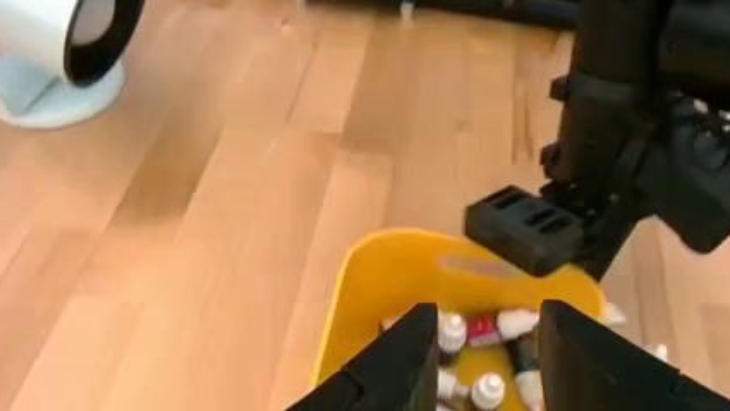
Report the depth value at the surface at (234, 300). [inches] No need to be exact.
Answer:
15 inches
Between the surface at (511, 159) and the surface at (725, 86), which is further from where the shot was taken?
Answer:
the surface at (511, 159)
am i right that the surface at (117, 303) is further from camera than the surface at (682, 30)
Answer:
yes
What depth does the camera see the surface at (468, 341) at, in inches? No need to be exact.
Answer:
13 inches
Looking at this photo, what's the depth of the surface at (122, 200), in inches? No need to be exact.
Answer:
17 inches
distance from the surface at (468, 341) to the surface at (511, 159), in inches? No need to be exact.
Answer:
7 inches
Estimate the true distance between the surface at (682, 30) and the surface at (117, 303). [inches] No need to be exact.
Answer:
14 inches
